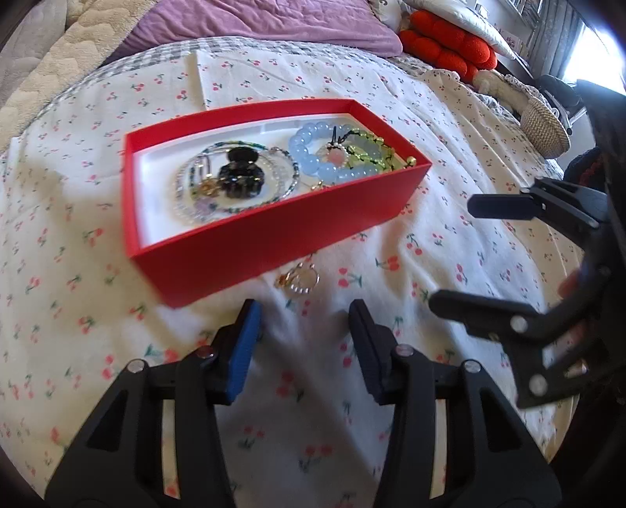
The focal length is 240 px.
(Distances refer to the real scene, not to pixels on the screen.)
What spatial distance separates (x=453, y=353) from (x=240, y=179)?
0.164m

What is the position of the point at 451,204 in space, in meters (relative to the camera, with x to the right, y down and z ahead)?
(0.148, -0.042, 0.204)

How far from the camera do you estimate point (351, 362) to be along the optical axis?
115mm

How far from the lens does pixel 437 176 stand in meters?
0.219

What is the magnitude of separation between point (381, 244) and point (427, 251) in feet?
0.127

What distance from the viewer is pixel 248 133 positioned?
0.474 ft

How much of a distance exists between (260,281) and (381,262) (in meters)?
0.078

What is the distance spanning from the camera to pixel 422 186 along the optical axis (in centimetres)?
20.0

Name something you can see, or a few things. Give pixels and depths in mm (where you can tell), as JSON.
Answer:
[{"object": "small gold ring", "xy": [299, 279]}, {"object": "woven basket", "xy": [544, 125]}, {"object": "red box", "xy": [250, 250], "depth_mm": 108}]

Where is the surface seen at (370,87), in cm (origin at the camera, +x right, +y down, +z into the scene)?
(10.5, -24.5, 30.2)

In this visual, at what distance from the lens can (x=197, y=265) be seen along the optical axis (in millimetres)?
95

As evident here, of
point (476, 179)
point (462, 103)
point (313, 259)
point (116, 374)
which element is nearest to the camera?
point (116, 374)

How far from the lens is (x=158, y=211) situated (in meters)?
0.102

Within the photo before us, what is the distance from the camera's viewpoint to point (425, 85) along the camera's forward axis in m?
0.362

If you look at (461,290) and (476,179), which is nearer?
(461,290)

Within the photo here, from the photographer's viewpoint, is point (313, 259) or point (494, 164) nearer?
point (313, 259)

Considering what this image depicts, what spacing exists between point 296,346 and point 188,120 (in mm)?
145

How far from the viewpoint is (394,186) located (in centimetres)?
13.6
